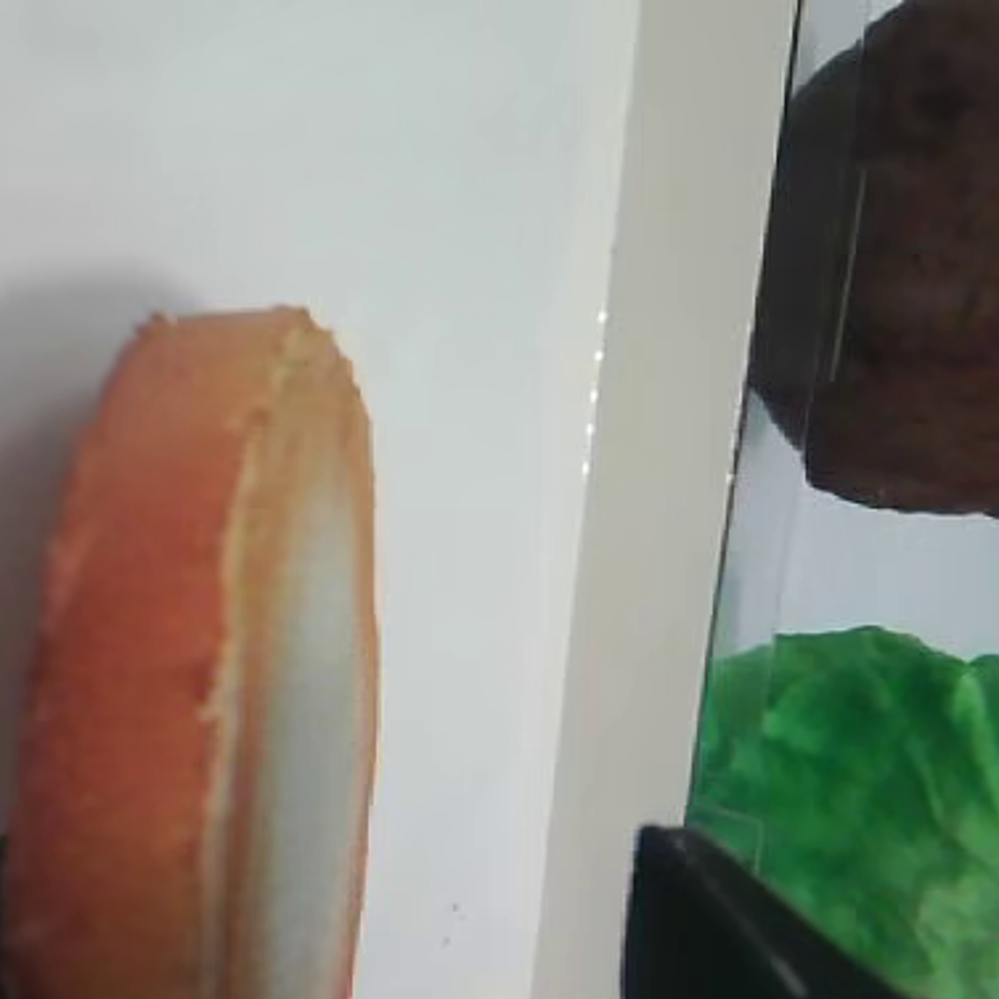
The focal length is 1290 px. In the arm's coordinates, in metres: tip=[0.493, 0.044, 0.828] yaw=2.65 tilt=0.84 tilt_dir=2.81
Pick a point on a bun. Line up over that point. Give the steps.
Bun: at (184, 859)
Going straight down, the gripper lands at: (43, 747)
Offset right in the image ~ -0.030 m (measured in the arm's xy plane; from this camera angle, the point appears right of the landing spot)
Offset up in the image ~ 0.017 m (measured in the arm's xy plane; from this camera angle, the point appears below the landing spot)
Image right, in the arm's axes = (cos(yaw), sin(yaw)) = (cos(2.65), sin(2.65)) = (-0.882, 0.472)
Image up, in the arm's axes = (-sin(yaw), cos(yaw)) = (-0.472, -0.882)
Move = offset right * image right + offset up * image up = -0.030 * (-0.882, 0.472) + 0.017 * (-0.472, -0.882) = (0.018, -0.029) m
Goal = tip + move = (0.493, 0.044) + (0.018, -0.029) = (0.511, 0.015) m
Length of the move = sqrt(0.018**2 + (-0.029)**2) = 0.034 m
Lined up already (within 0.02 m)? 0.034 >= 0.02, so no
